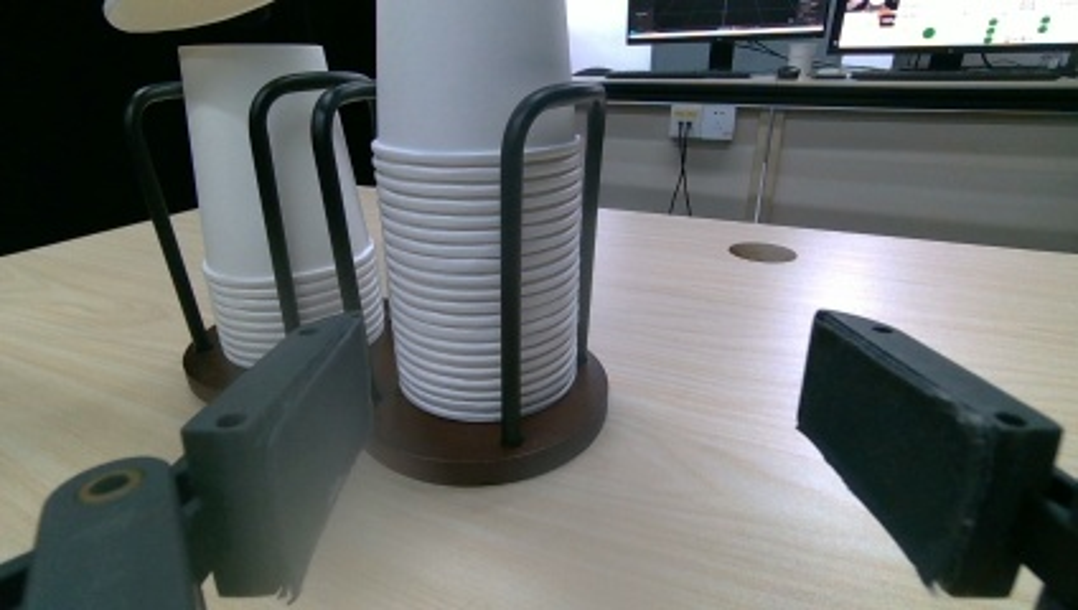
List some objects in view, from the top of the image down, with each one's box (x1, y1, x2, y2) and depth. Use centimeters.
- white paper cup stack: [371, 0, 582, 422]; 16.2 cm
- white paper cup stack: [181, 46, 384, 366]; 20.1 cm
- white power outlet: [699, 104, 737, 140]; 147.4 cm
- white power outlet: [669, 104, 704, 137]; 150.8 cm

